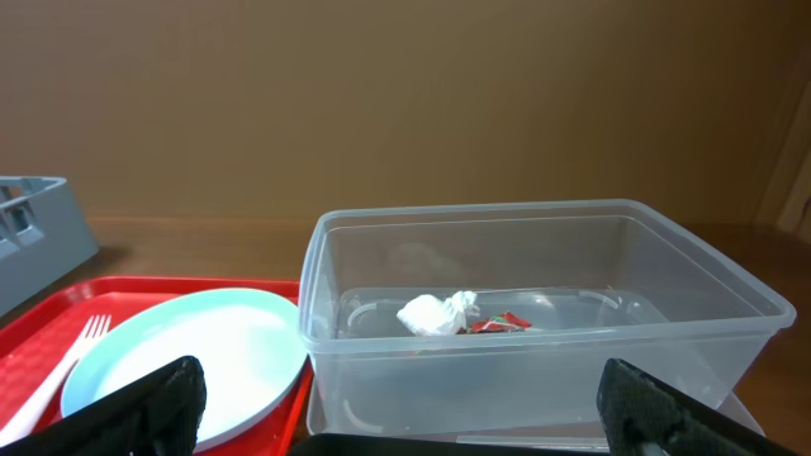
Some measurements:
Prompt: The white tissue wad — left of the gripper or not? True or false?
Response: false

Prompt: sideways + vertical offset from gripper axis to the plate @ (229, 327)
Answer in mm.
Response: left by 164 mm / down by 176 mm

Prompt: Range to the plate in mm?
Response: roughly 386 mm

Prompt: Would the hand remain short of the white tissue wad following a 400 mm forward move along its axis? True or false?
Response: false

